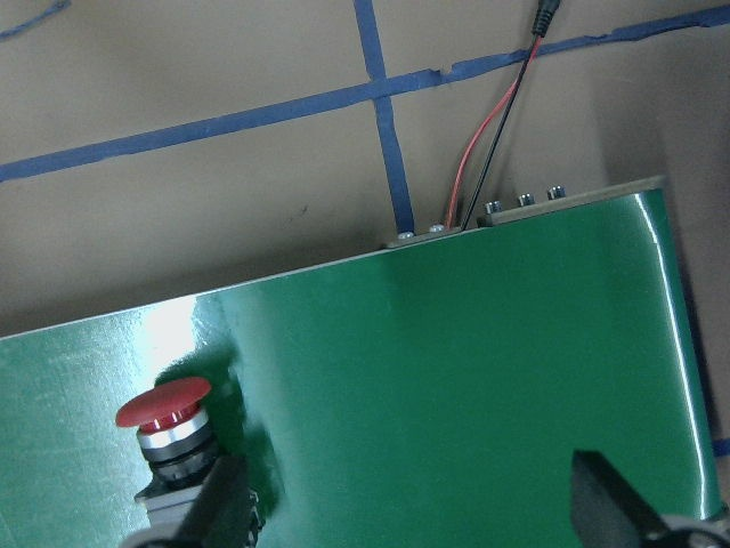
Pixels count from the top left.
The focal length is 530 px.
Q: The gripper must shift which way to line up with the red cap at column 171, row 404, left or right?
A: Going by the photo, left.
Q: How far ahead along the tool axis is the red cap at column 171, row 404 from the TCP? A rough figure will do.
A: About 0.07 metres along the axis.
